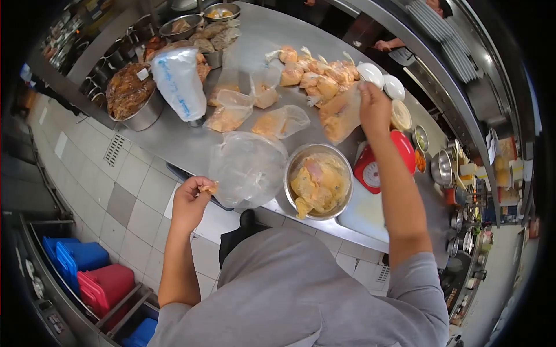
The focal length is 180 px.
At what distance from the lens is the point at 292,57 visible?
61.8 cm

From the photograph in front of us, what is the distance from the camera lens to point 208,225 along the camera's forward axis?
1378 millimetres

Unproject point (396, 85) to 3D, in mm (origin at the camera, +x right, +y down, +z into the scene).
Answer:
(665, -496, 717)

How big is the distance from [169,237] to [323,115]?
478mm

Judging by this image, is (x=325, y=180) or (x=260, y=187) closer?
(x=260, y=187)

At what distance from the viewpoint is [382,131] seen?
0.301 meters

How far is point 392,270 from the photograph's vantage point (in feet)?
0.838

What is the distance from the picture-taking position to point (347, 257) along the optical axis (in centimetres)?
151.8

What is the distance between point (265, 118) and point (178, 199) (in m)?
0.350

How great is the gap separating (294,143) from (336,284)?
0.458 m

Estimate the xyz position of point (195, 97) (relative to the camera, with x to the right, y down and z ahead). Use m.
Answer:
(-0.195, -0.194, 0.378)

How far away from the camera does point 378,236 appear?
59.8 cm

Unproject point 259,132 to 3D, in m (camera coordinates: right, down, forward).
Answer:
(-0.050, -0.139, 0.559)

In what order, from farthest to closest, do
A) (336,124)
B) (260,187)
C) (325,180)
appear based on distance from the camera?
1. (325,180)
2. (260,187)
3. (336,124)

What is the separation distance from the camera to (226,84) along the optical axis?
51.1cm

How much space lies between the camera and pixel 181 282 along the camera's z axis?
289mm

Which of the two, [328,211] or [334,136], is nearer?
[334,136]

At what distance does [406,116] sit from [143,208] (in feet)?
6.373

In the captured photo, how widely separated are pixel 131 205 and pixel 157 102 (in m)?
1.281

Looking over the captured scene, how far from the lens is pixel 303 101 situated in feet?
2.158

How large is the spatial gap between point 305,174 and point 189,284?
0.431 metres

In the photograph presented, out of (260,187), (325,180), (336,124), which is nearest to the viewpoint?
(336,124)
